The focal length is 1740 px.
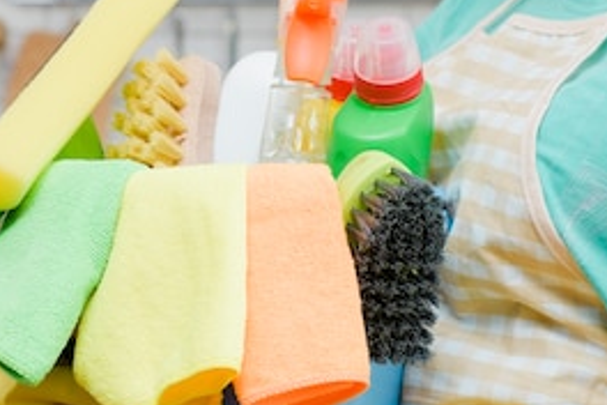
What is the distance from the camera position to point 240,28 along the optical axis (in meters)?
3.97

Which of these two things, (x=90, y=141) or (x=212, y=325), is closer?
(x=212, y=325)

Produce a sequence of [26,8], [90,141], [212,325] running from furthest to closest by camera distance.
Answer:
[26,8] > [90,141] > [212,325]

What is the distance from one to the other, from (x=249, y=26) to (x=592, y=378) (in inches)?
120

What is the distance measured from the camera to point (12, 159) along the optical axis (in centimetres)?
88

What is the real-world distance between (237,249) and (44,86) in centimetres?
19

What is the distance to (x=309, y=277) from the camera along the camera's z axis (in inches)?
32.3

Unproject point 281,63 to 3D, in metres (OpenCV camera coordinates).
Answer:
(-0.01, -0.08, 1.03)

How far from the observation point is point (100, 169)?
87 cm

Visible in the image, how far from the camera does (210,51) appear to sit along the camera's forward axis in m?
3.98

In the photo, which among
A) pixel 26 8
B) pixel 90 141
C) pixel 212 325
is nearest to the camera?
pixel 212 325

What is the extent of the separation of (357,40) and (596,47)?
14 cm

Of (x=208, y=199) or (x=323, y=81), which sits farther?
(x=323, y=81)

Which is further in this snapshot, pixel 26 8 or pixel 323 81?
pixel 26 8

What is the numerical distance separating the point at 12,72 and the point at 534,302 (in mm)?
3051

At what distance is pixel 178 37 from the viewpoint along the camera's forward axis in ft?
13.0

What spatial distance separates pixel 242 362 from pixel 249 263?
0.16ft

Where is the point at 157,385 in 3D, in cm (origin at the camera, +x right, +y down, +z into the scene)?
(-7, 8, 80)

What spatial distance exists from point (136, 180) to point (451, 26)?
497 mm

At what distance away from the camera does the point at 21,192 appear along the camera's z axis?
2.89 feet

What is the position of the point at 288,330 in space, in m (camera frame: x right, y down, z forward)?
(-0.01, 0.06, 0.81)

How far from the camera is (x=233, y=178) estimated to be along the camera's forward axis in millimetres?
833

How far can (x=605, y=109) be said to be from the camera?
97 cm
